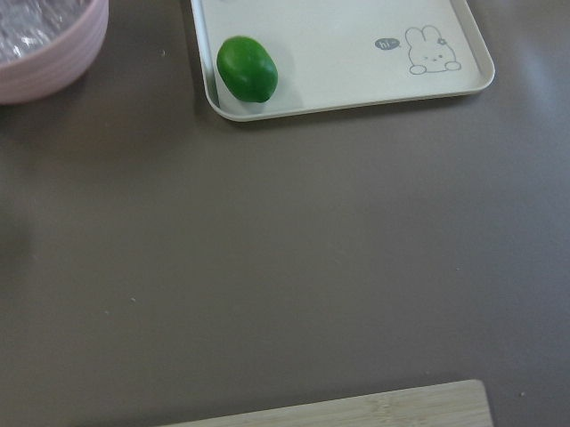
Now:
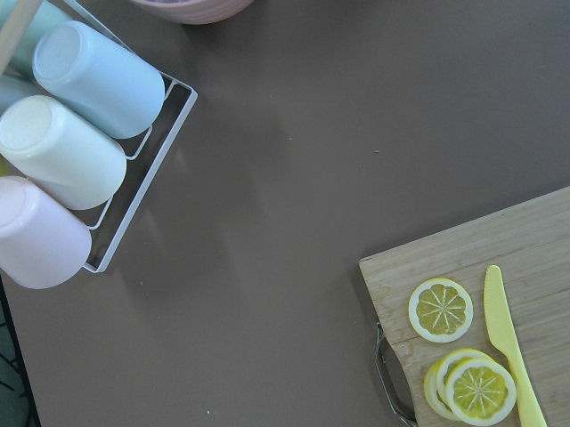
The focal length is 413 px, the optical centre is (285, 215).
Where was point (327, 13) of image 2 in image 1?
[135, 132]
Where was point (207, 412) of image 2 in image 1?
out of view
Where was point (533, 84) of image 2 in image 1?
[327, 269]
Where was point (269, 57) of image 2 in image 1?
[52, 158]
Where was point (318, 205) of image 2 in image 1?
[37, 356]
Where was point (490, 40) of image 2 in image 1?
[296, 209]
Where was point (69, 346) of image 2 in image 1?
out of view
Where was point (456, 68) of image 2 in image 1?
[253, 230]
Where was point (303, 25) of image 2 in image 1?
[104, 135]
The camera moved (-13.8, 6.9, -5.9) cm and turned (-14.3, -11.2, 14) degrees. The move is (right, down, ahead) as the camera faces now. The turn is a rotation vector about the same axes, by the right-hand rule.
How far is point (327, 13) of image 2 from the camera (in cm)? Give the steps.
Match in image 1: (135, 132)
Lens distortion: small
With the camera's turn undone = (135, 132) rotated by (14.3, 11.2, -14) degrees = (185, 57)
Shift in x = 185 - 327 = -142 px
Pixels from centre = 185 - 285 = -100 px
Depth = (focal length * move right - pixels from centre * move ahead) / shift = (413 * (-13.8) - (-100) * (-5.9)) / (-142) = (-5699.4 - 590) / (-142) = -6289.4 / (-142) = 44.3 cm
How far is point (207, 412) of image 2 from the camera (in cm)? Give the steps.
Match in image 1: out of view, so can't triangulate
Estimated depth ≈ 42.9 cm
